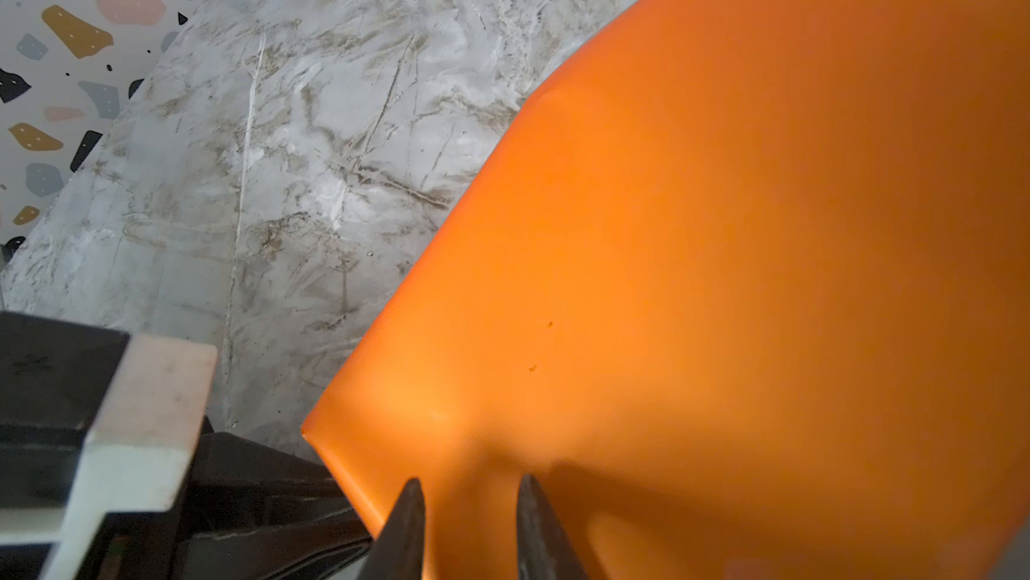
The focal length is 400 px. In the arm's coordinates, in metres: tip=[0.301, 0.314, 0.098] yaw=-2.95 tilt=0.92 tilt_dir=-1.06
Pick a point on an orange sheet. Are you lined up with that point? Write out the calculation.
Orange sheet: at (715, 308)
Spot straight below the gripper: (473, 498)
Offset right in the picture ≈ 0.058 m
Offset up in the picture ≈ 0.037 m
Picture right, in the arm's axes = (cos(yaw), sin(yaw)) = (cos(-2.95), sin(-2.95)) = (-0.982, -0.190)
Picture up, in the arm's axes = (-sin(yaw), cos(yaw)) = (0.190, -0.982)
Move = offset right * picture right + offset up * picture up = 0.058 * (-0.982, -0.190) + 0.037 * (0.190, -0.982) = (-0.050, -0.047) m
Goal = tip + move = (0.301, 0.314) + (-0.050, -0.047) = (0.251, 0.267) m
Distance to move = sqrt((-0.050)^2 + (-0.047)^2) = 0.069 m
Lined up (within 0.02 m)? 0.069 >= 0.02, so no
